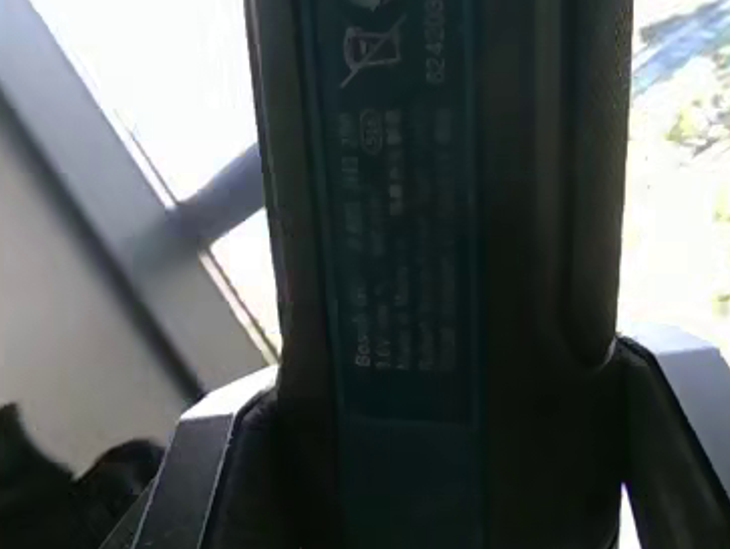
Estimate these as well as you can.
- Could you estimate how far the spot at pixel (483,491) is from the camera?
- 7.6 centimeters.
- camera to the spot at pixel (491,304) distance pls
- 7.0 centimeters.
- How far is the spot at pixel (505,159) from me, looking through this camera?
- 6.7 centimeters.
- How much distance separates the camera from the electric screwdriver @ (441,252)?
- 7.0 centimeters.
